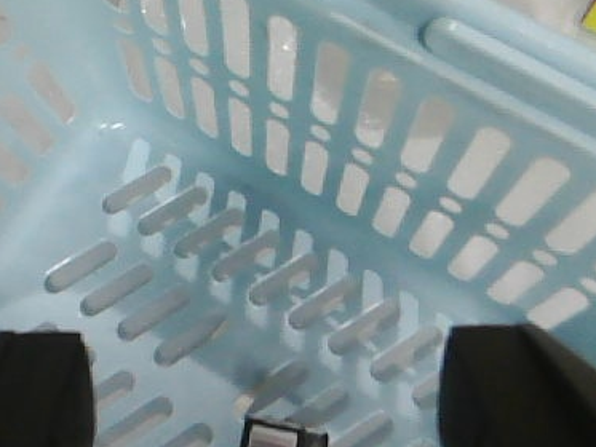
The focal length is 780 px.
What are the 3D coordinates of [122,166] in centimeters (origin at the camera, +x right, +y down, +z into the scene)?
(-8.9, -2.9, 39.2)

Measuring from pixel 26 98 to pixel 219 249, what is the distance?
11.5 centimetres

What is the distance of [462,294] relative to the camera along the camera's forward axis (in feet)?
1.205

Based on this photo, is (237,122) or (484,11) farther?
(237,122)

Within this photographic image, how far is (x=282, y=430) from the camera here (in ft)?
1.005

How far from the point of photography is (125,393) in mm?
362

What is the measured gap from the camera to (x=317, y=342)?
1.218 feet

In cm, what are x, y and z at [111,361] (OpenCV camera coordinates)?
(-8.7, 6.4, 36.6)

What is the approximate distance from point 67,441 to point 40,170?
294 millimetres

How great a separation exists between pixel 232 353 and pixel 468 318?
0.363ft

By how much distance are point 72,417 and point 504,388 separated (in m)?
0.055

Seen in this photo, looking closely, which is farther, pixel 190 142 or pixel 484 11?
pixel 190 142

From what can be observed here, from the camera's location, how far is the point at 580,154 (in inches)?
8.96

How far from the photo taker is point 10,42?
30.3 cm

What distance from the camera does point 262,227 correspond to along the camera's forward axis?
0.386 metres

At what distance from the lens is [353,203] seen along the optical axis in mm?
353

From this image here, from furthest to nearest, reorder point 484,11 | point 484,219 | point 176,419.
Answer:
point 176,419
point 484,219
point 484,11

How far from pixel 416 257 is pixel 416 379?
0.055 metres

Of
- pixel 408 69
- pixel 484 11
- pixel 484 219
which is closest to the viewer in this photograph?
pixel 484 11

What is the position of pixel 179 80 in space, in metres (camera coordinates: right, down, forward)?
(-0.051, -0.062, 0.335)

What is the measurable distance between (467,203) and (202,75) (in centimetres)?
11.7

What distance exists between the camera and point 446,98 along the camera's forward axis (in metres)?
0.239

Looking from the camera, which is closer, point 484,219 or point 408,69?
point 408,69
